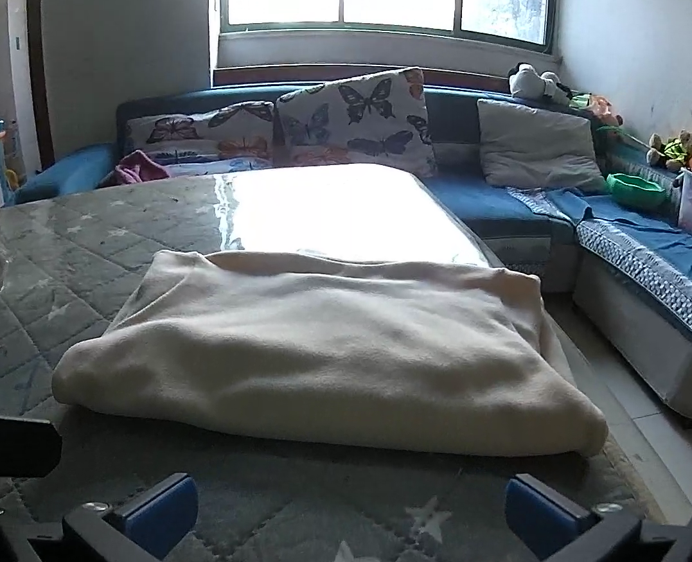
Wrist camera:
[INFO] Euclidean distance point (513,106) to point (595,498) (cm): 210.1
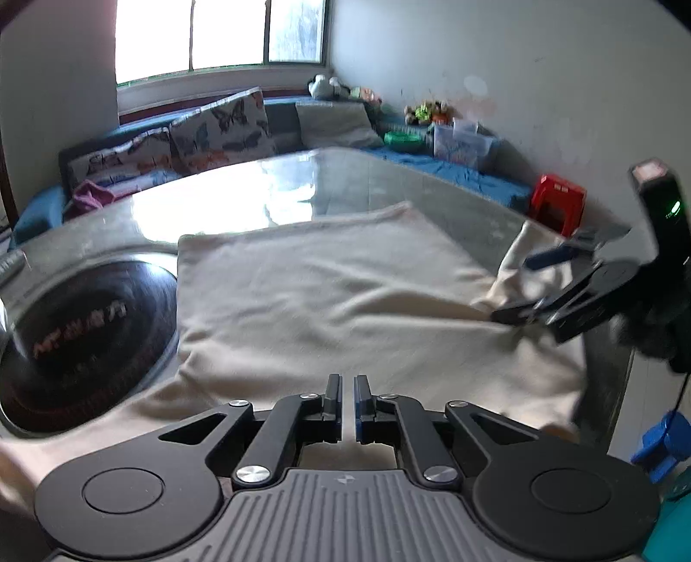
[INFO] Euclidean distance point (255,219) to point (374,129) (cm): 230.8
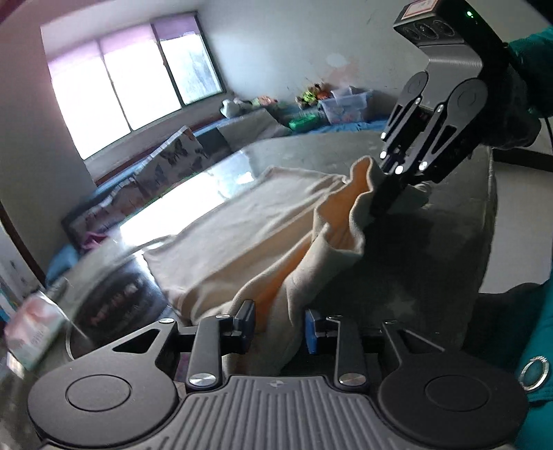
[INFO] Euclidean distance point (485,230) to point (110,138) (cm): 297.3
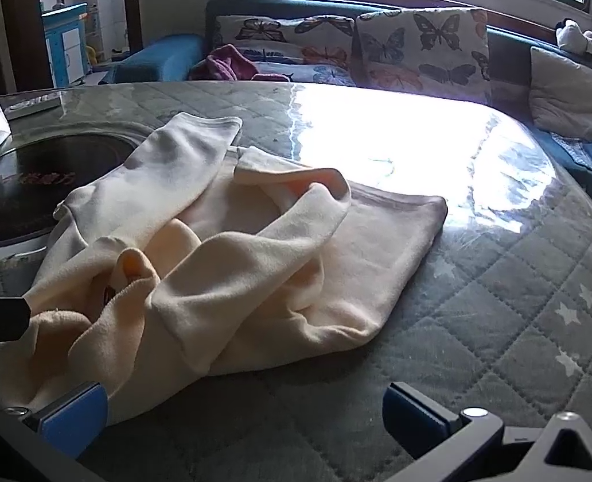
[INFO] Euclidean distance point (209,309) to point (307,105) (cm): 45.3
